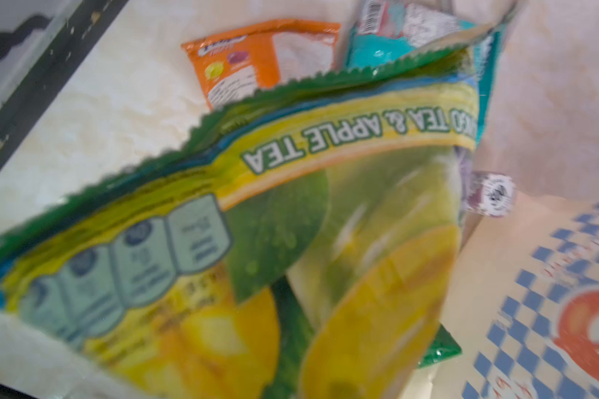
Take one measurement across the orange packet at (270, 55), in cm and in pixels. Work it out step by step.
Physical size: about 12.6 cm
Endpoints: (197, 76), (338, 36)
Apparent size = sqrt((338 - 197)^2 + (76 - 36)^2) = 147 px
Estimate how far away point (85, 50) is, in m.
0.21
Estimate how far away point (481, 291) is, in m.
0.22
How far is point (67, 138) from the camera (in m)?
0.21
